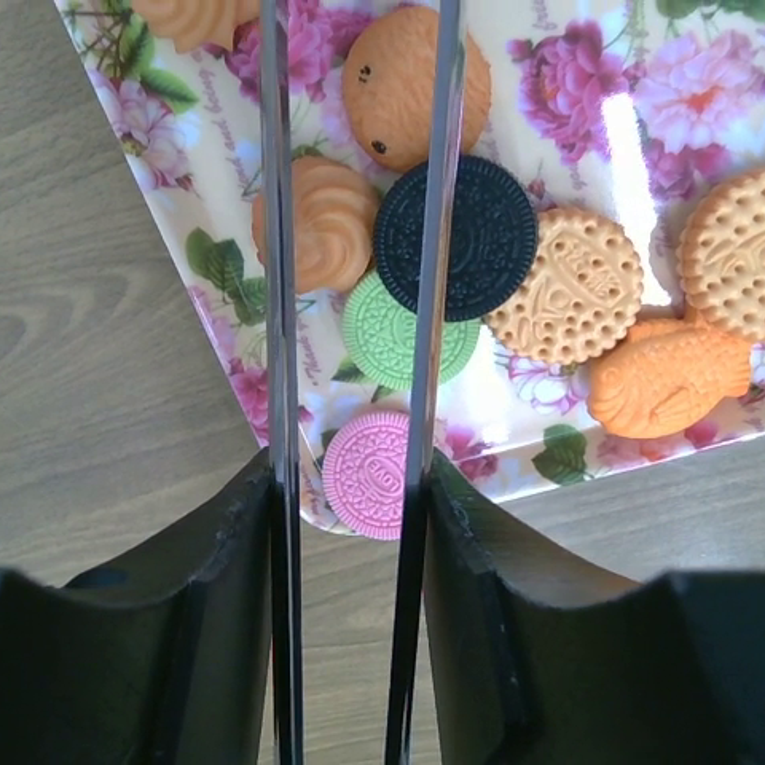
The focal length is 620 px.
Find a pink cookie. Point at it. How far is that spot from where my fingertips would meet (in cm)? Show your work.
Where the fingertips would meet: pixel (349, 461), depth: about 14.9 cm
Pink cookie: pixel (364, 461), depth: about 21.5 cm
Ahead = object depth - fingertip depth = 21.5 - 14.9 = 6.6 cm
Right of the fingertips: about 0.4 cm
Down from the fingertips: about 0.8 cm
Straight-line distance = sqrt(ahead^2 + right^2 + down^2) = sqrt(6.6^2 + 0.4^2 + 0.8^2) = 6.7 cm
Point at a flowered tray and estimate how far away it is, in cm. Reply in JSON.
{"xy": [636, 102], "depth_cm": 17.4}
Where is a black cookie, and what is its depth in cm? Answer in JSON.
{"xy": [491, 254], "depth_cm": 17.2}
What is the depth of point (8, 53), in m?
0.191
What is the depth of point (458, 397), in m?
0.215
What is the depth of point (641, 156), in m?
0.179
